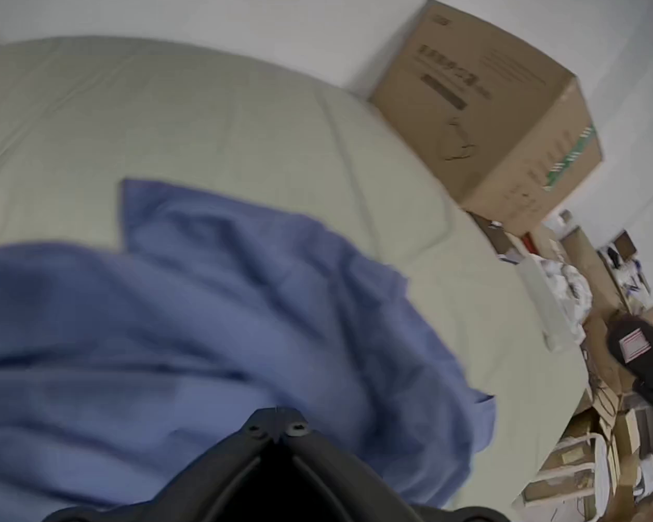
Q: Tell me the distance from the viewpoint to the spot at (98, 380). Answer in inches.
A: 5.4 in
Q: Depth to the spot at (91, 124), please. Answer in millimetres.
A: 284 mm
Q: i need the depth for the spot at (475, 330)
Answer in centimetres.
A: 41.7 cm
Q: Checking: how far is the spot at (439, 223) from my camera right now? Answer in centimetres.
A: 57.8 cm
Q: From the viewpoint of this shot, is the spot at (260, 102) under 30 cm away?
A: no
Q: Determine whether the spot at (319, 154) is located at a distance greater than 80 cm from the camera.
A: no
